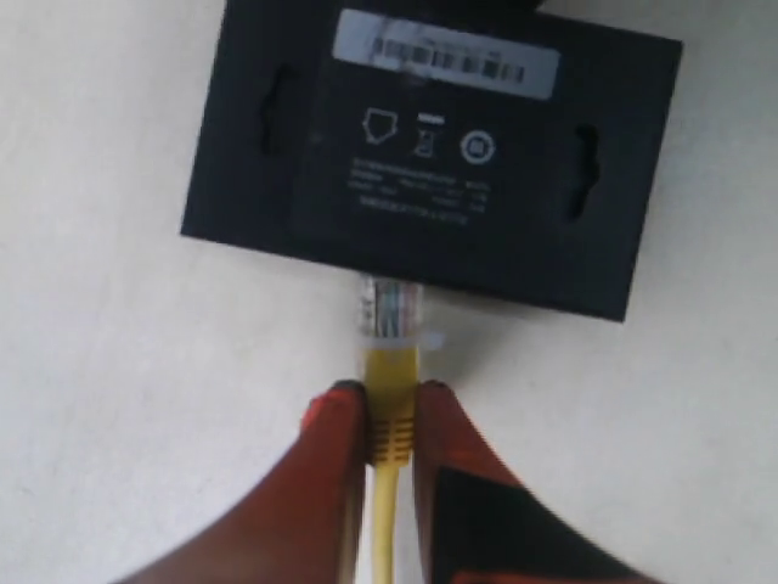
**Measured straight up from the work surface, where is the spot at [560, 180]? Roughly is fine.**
3 centimeters

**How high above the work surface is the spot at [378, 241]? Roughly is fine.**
3 centimeters

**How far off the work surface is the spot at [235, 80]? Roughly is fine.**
3 centimeters

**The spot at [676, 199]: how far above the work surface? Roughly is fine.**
0 centimeters

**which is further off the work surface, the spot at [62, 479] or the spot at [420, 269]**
The spot at [420, 269]

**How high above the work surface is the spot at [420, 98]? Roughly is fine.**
3 centimeters

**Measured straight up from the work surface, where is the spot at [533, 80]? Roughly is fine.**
3 centimeters

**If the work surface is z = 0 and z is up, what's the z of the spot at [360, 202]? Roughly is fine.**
3 centimeters

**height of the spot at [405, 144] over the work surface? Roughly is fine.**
3 centimeters

